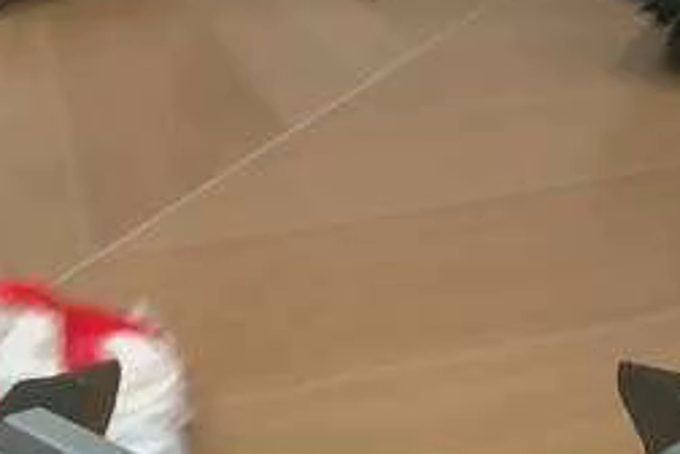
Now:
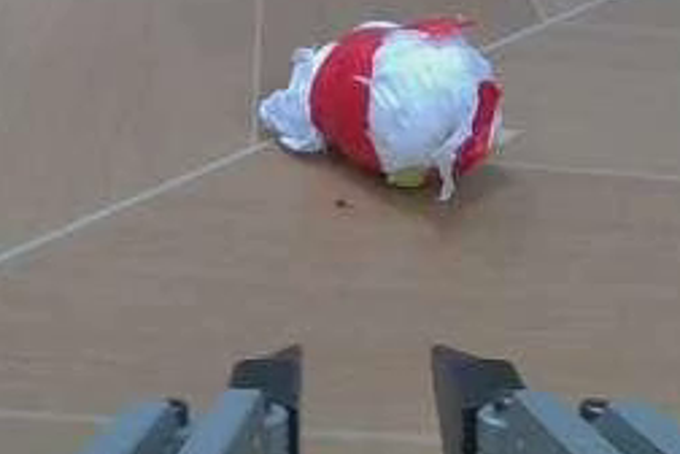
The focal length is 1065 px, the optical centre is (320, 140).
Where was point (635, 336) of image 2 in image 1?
[386, 307]
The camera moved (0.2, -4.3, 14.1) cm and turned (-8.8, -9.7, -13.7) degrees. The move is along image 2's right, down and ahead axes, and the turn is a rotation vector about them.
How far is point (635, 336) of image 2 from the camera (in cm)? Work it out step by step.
Same point in image 1: (386, 307)
Lens distortion: small
With the camera's turn undone = (386, 307) rotated by (8.8, 9.7, 13.7) degrees = (544, 178)
Shift in y = 178 - 336 = -158 px
Pixels from centre = 178 - 140 = 38 px
Depth = (focal length × move down - pixels from centre × move ahead) / shift = (1065 × (-4.3) - 38 × 14.1) / (-158) = (-4579.5 - 535.8) / (-158) = -5115.3 / (-158) = 32.4 cm
